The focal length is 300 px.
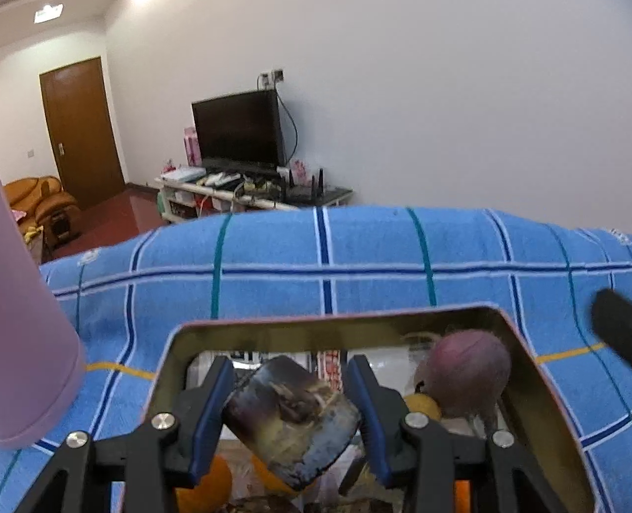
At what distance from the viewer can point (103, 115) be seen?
9.830 feet

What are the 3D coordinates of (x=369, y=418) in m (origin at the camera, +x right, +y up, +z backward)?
(0.017, -0.048, -0.081)

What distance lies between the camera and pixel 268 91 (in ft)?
4.565

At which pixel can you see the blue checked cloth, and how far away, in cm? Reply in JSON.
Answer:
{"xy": [348, 265], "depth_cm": 21.9}

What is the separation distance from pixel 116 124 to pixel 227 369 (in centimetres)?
440.5

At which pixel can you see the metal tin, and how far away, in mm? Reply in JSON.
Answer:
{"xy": [333, 325], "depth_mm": 167}

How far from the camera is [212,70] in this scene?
1.735 meters

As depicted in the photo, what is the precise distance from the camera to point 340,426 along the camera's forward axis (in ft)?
0.252

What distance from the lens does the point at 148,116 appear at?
8.289ft

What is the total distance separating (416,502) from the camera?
4.6cm

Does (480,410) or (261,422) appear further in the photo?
(480,410)

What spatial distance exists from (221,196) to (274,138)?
429 mm

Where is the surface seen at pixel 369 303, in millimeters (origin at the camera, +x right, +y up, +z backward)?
(38, -33, -207)

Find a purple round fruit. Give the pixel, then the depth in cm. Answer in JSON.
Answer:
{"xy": [467, 376], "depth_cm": 12.9}

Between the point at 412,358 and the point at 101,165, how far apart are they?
14.496 feet

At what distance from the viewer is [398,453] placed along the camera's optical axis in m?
0.065

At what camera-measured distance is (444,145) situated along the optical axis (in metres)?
1.129

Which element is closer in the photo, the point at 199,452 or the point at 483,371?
the point at 199,452

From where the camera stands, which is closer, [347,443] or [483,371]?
[347,443]

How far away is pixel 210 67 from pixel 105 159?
2.568m
